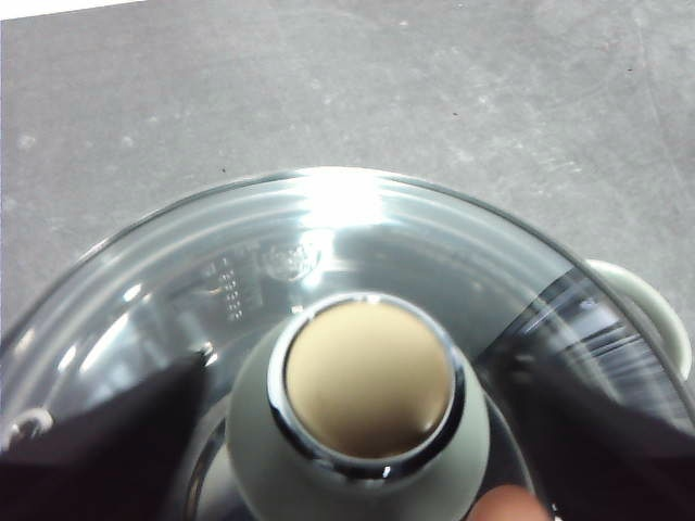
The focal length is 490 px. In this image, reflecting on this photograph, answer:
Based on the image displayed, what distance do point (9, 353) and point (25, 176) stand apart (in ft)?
0.934

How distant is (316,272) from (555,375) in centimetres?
13.1

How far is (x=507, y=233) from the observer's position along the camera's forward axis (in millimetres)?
211

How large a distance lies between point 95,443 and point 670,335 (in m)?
0.209

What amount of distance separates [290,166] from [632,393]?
0.307m

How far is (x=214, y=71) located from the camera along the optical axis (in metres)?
0.483

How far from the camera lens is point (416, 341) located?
0.374 ft

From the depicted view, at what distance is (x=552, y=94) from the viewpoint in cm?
49.7

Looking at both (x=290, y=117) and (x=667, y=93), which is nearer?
(x=290, y=117)

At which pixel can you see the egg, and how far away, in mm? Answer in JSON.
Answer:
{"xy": [509, 504], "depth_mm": 202}

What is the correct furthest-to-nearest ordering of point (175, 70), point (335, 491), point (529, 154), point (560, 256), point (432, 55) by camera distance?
point (432, 55), point (175, 70), point (529, 154), point (560, 256), point (335, 491)

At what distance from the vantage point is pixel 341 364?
11.0cm

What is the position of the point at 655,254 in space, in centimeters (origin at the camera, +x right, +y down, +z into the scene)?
(23.4, -0.5, 38.8)

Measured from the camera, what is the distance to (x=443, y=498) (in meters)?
0.114

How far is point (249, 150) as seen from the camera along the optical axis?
422 mm

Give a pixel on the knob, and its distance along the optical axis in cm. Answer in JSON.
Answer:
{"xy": [367, 379], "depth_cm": 10.8}

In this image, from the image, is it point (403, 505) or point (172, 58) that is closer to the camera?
point (403, 505)

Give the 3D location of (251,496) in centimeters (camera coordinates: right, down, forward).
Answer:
(-2.5, 5.6, 11.8)

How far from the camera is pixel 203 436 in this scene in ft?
0.764
